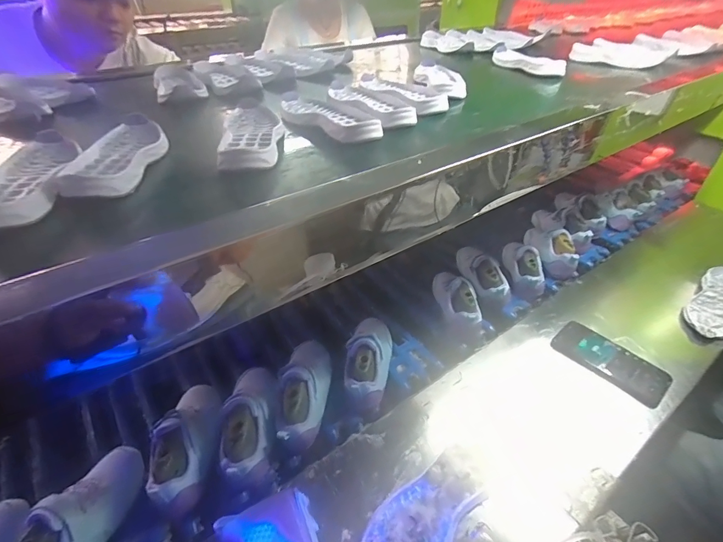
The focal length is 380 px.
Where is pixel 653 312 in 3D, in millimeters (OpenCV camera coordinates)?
(598, 85, 787)

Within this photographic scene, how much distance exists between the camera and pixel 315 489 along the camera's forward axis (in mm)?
469

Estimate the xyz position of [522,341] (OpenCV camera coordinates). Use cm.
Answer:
(28.1, 12.3, 66.8)

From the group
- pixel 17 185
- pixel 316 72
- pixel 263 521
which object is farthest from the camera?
pixel 316 72

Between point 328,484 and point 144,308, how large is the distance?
0.30 metres

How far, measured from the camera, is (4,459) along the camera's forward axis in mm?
543

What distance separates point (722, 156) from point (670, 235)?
8.70 inches

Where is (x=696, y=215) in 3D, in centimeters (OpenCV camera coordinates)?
(85.0, -14.1, 97.3)

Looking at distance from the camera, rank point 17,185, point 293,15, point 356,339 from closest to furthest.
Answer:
point 17,185 → point 356,339 → point 293,15

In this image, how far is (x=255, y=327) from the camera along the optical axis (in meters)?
0.72

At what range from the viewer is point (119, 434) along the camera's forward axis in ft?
1.87

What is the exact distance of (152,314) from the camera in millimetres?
419

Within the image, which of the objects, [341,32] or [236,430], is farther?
[341,32]

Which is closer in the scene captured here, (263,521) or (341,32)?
(263,521)

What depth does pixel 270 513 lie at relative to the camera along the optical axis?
25.9cm

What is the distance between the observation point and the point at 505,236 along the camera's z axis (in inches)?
39.05

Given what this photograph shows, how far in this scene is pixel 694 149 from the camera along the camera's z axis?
3.265ft

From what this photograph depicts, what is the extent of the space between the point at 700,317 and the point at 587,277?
0.18 meters

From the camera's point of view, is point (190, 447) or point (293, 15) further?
point (293, 15)

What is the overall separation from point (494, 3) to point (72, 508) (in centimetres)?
166.6

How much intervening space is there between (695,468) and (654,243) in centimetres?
69.6

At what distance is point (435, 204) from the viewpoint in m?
1.13

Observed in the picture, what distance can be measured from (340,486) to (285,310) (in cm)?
34.9
